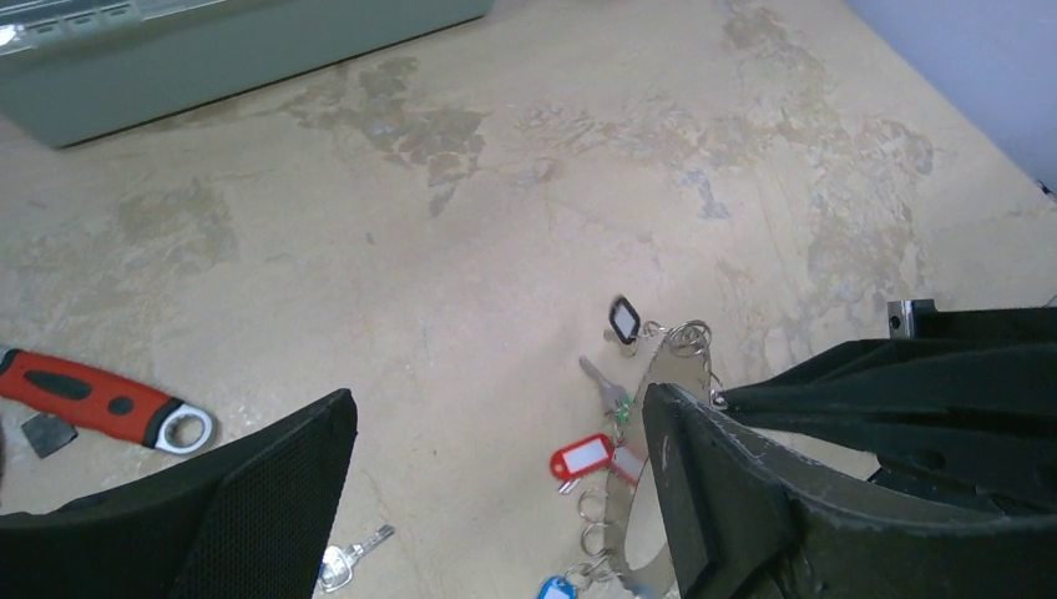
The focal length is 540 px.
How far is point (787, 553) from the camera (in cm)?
6.7
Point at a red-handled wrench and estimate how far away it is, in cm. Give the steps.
Pixel: (107, 404)
Opposite edges: (94, 428), (111, 373)
Apparent size = √((111 − 94)² + (428 − 373)²) = 58 px
Actual size ≈ 3.4 cm
Distance = focal length × actual size ÷ apparent size = 540 × 3.4 ÷ 58 = 31.7 cm
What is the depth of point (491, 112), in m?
0.489
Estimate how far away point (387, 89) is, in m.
0.482
